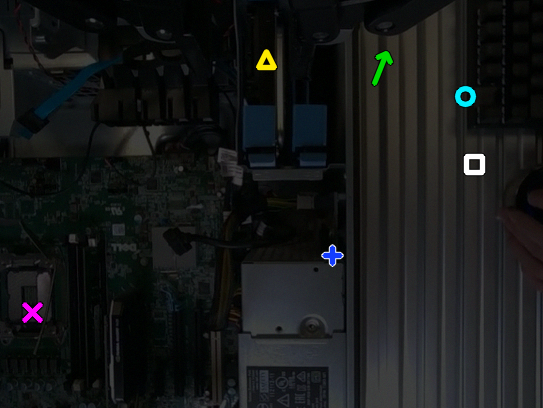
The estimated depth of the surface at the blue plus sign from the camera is 25cm.
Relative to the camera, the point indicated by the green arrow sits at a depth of 39cm.
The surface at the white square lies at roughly 38cm from the camera.
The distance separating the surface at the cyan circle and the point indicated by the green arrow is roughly 9cm.
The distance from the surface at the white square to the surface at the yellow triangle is 26cm.
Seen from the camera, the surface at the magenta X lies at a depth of 39cm.
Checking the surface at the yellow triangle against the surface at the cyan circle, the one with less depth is the surface at the yellow triangle.
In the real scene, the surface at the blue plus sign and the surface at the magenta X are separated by 33cm, point to point.
